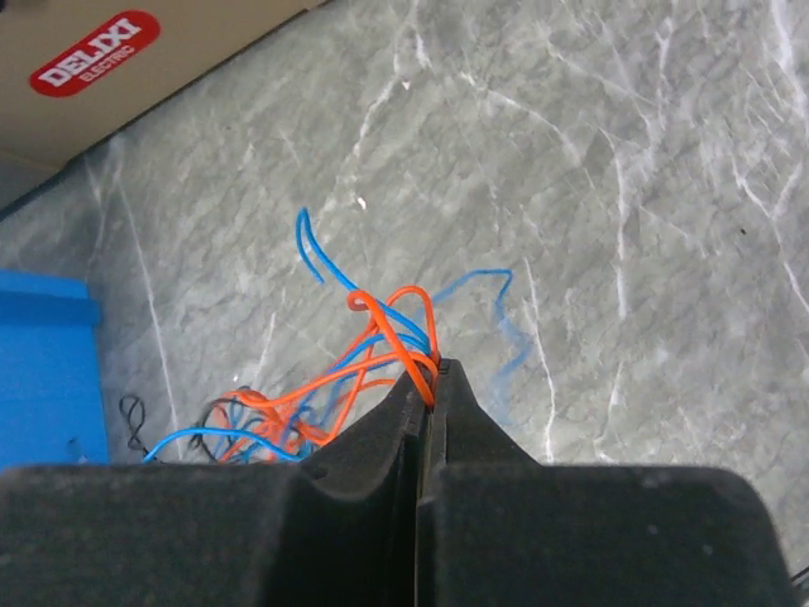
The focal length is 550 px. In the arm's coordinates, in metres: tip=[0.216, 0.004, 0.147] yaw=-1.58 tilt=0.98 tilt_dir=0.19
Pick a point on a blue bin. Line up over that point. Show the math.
Blue bin: pixel (5, 373)
Spot straight below the gripper: (523, 358)
Error right in the picture ~ -0.272 m
Error up in the picture ~ -0.010 m
Picture right, in the arm's axes = (cos(yaw), sin(yaw)) = (cos(-1.58), sin(-1.58)) = (-0.009, -1.000)
Picture up, in the arm's axes = (-sin(yaw), cos(yaw)) = (1.000, -0.009)
Move = error right * picture right + error up * picture up = -0.272 * (-0.009, -1.000) + (-0.010) * (1.000, -0.009) = (-0.008, 0.272) m
New position = tip + move = (0.216, 0.004) + (-0.008, 0.272) = (0.208, 0.276) m
Distance to move = sqrt((-0.008)**2 + 0.272**2) = 0.272 m
Lined up before moving (within 0.02 m)? 0.272 >= 0.02, so no
